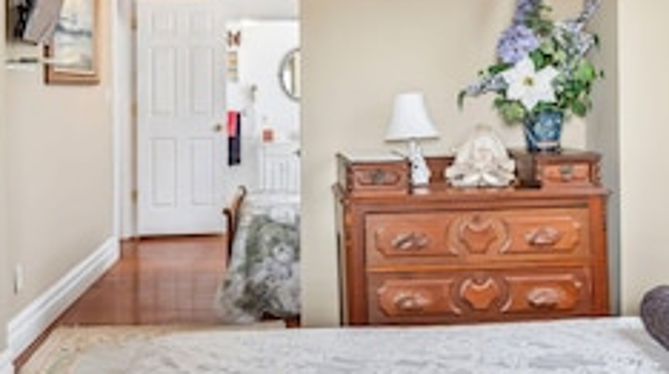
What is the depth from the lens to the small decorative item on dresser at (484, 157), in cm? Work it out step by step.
Opposite edges: (446, 170), (514, 170)
Real size across the view ~ 25.6 cm
Size in pixels = 514 - 446 = 68 px
Focal length ~ 780 px
Distance = focal length * real size / size in pixels = 780 * 25.6 / 68 = 293.6 cm
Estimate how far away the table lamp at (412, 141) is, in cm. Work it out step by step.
Opposite edges: (425, 101), (410, 182)
Real size across the view ~ 31.5 cm
Size in pixels = sqrt((425 - 410)**2 + (182 - 101)**2) = 82 px
Distance = focal length * real size / size in pixels = 780 * 31.5 / 82 = 299.6 cm
